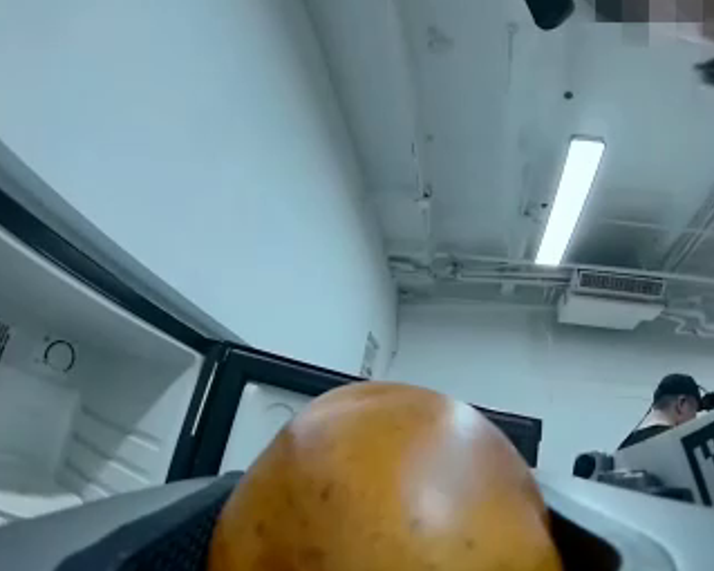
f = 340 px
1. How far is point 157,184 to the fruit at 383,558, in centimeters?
120.4
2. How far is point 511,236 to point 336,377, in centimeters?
290.8
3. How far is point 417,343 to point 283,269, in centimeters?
214.8
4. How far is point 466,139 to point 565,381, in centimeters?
236.4
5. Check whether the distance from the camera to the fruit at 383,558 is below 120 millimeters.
Yes.
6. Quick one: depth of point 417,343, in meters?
3.463
